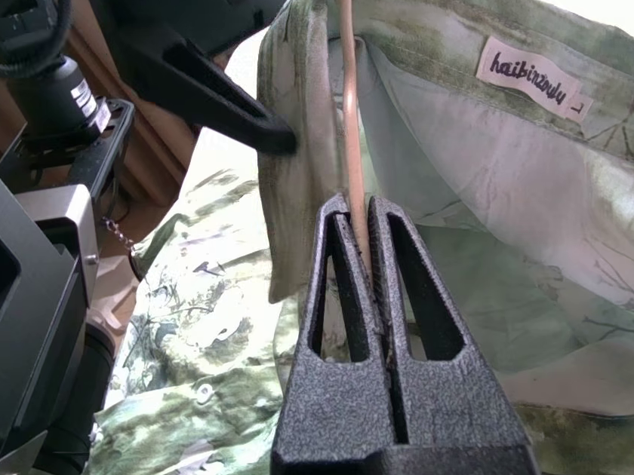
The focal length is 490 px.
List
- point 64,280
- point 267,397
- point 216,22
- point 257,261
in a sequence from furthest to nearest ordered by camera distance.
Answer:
point 64,280 > point 257,261 > point 267,397 > point 216,22

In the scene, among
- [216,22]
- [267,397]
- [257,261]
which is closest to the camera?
[216,22]

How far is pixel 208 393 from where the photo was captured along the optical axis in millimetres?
305

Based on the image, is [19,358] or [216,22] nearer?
[216,22]

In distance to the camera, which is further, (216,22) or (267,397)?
(267,397)

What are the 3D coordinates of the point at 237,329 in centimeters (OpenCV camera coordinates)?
(-5.5, 6.3, 33.7)

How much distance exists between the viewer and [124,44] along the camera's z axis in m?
0.181

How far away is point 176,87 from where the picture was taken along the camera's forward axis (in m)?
0.181

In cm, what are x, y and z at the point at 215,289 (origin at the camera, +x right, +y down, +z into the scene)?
(-7.8, 4.0, 37.7)

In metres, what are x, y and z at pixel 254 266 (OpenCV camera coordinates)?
(-0.048, 0.022, 0.376)

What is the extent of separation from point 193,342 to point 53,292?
18.2 centimetres

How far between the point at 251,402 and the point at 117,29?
0.210 m

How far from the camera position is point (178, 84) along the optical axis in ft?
0.592

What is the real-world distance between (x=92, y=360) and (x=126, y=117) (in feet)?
1.079

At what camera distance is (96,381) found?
52.0cm

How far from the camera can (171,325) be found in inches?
14.59

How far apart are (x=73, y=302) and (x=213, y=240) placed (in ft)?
0.542

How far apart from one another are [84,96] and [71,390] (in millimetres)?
361

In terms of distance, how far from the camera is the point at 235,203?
1.472 ft

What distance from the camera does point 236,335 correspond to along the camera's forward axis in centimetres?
33.3

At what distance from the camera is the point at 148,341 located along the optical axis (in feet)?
1.210

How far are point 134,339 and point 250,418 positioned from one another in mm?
151

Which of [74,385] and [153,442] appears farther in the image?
[74,385]
